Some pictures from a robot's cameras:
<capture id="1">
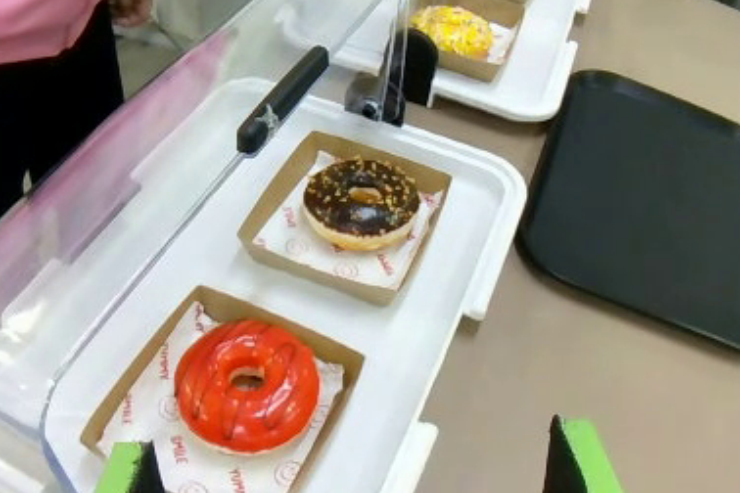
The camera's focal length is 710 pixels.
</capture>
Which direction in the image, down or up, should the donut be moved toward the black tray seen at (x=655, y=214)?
Up.
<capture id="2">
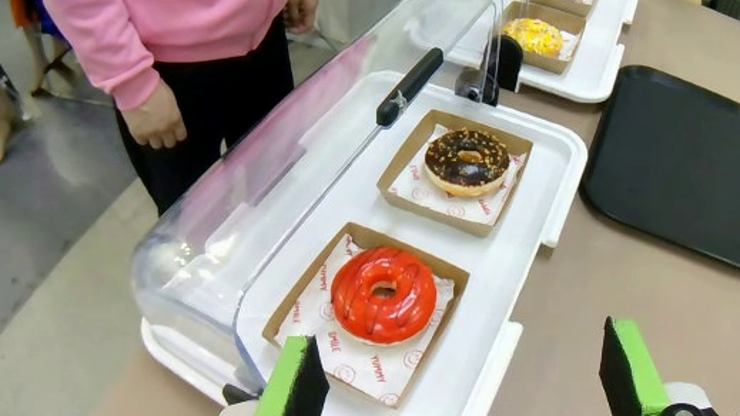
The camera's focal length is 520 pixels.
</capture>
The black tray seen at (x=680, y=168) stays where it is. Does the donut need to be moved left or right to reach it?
Right.
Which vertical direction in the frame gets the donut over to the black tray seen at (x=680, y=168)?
Up.
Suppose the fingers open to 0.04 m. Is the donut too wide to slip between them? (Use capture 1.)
Yes.
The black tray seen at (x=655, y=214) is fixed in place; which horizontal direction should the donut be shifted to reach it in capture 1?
Right.
